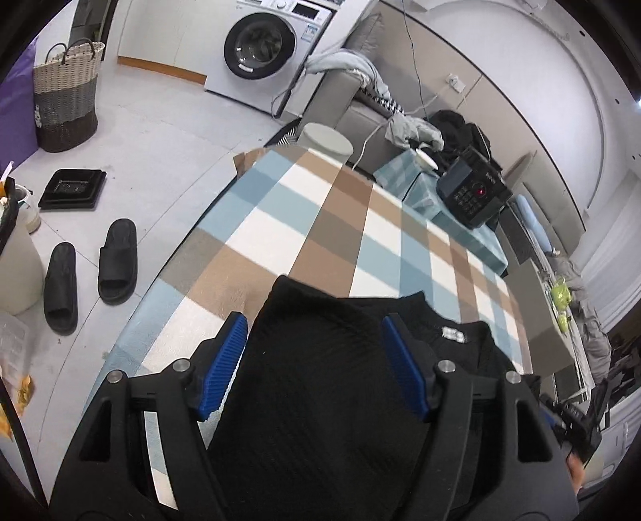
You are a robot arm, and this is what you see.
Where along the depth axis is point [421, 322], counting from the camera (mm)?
about 308 mm
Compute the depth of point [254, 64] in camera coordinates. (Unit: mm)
about 1444 mm
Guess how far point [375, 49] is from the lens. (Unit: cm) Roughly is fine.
about 134 cm
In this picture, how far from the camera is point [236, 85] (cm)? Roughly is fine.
about 162 cm
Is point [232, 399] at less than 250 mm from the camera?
yes
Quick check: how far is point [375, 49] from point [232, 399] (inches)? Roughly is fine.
about 83 in
